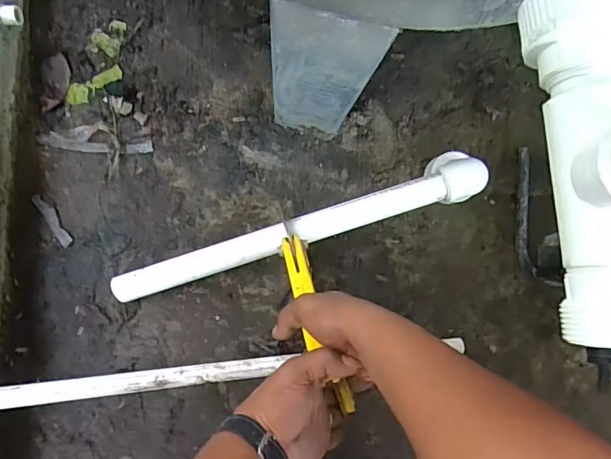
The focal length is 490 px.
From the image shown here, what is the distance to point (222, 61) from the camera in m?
0.636

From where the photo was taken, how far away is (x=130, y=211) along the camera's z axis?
1.985 feet

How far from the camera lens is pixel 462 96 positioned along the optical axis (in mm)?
657

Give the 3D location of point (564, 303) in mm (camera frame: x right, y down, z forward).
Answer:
(139, 40, 265)

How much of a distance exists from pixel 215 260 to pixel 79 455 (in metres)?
0.273

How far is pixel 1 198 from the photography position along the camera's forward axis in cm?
54.5

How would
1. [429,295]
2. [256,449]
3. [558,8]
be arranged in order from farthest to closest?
[429,295] → [256,449] → [558,8]

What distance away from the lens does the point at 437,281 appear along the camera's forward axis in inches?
24.63

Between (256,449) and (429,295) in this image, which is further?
(429,295)

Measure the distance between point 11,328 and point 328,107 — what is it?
44.0 centimetres

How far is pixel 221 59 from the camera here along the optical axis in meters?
0.636

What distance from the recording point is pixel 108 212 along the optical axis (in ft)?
1.978

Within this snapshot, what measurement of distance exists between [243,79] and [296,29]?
0.644 feet

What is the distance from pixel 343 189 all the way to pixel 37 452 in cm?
47.5

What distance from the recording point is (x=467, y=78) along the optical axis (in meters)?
0.660

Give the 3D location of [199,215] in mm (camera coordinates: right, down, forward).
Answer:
(-131, -17, 612)

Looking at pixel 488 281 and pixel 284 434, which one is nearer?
pixel 284 434

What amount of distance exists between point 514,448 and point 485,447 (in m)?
0.016

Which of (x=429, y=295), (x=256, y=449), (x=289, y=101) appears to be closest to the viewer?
(x=256, y=449)

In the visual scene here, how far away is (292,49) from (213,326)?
0.334 m

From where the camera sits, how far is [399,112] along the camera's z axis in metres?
0.642

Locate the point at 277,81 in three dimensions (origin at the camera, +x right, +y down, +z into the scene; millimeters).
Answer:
(-31, -161, 536)

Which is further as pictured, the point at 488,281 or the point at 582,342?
the point at 488,281
